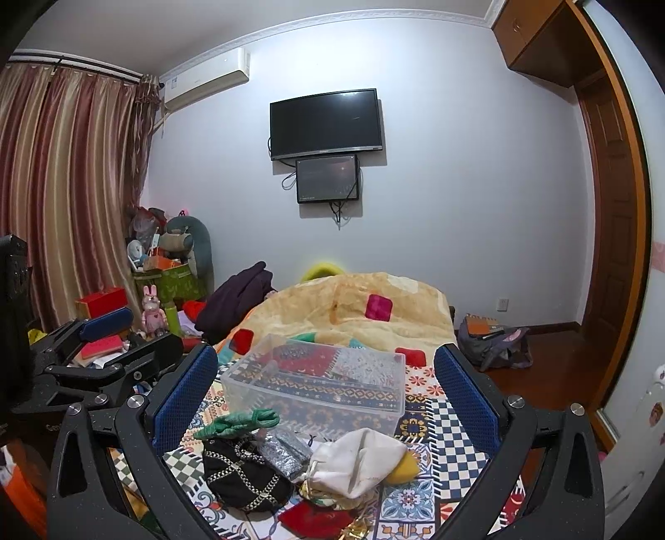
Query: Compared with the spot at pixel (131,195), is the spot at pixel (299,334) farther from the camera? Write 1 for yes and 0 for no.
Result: 0
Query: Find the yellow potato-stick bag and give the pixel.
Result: not in this picture
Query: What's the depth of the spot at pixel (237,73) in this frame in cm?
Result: 140.4
